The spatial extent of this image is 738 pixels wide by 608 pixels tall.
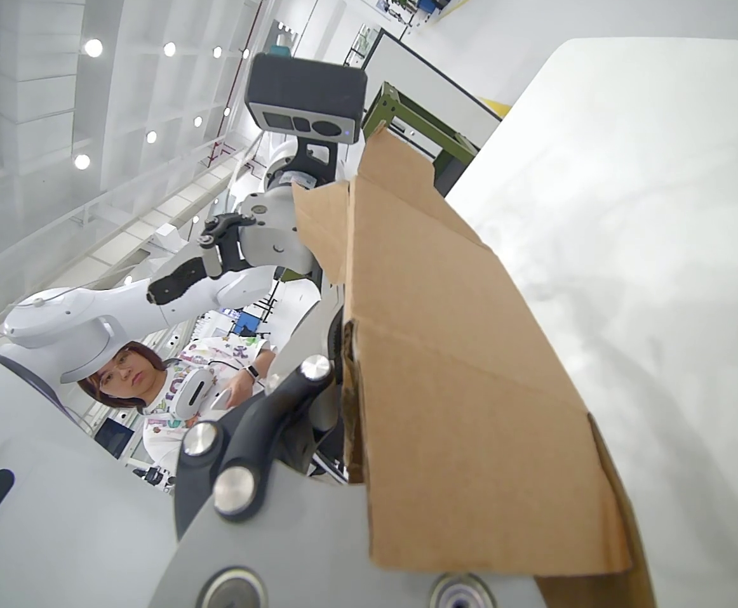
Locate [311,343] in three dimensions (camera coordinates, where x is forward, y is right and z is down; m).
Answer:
(0.094, -0.018, 0.012)

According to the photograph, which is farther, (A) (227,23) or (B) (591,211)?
(A) (227,23)

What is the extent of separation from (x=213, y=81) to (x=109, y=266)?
12.127 feet

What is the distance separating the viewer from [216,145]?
5819mm

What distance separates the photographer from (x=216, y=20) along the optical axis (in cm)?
417.6

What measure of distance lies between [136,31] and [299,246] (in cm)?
546.0

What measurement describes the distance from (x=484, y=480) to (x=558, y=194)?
33.6cm

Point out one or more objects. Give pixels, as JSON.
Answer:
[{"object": "carton", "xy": [446, 366]}]

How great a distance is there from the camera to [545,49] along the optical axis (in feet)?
4.028

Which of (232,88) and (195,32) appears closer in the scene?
(195,32)

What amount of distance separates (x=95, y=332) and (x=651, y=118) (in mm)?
744

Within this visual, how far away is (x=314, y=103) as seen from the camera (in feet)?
0.494

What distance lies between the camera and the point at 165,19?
343.8 centimetres

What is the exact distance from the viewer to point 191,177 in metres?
5.644

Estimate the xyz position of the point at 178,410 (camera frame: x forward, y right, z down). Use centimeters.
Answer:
(84.1, -53.7, 29.9)

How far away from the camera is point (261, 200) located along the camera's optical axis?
226 mm

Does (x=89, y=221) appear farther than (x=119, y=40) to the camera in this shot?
Yes

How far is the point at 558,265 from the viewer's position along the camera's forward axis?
279 mm
